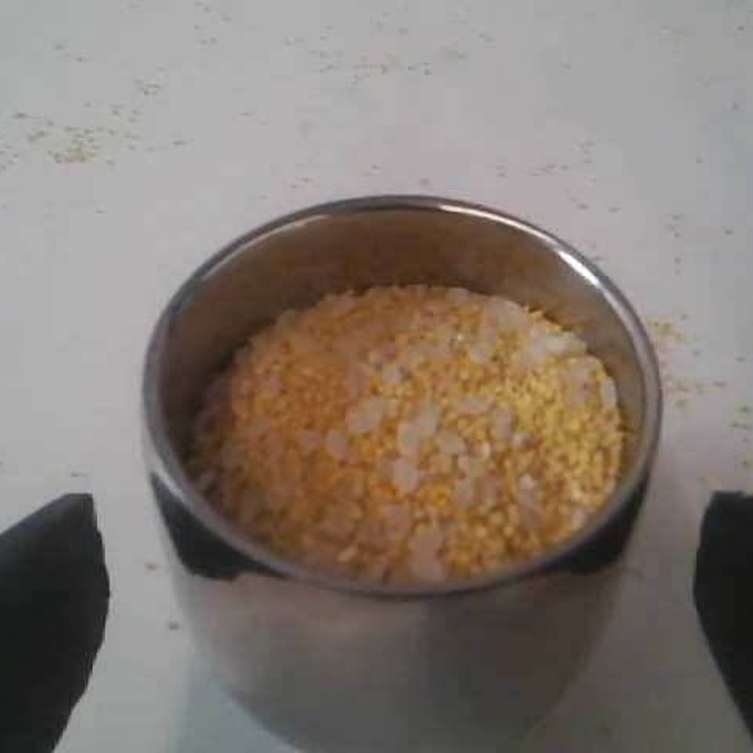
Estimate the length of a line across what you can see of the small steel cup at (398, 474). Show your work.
Physical size: about 5.8 cm
Edges: (149, 474), (648, 474)
Size in pixels = 648 - 149 = 499 px
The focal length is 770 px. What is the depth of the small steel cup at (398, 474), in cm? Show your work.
Distance = focal length * physical size / size in pixels = 770 * 5.8 / 499 = 8.9 cm
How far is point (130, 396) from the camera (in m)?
0.19
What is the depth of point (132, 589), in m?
0.16
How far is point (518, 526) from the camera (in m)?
0.09
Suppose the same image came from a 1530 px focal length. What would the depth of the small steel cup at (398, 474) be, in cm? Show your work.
Distance = focal length * physical size / size in pixels = 1530 * 5.8 / 499 = 17.8 cm
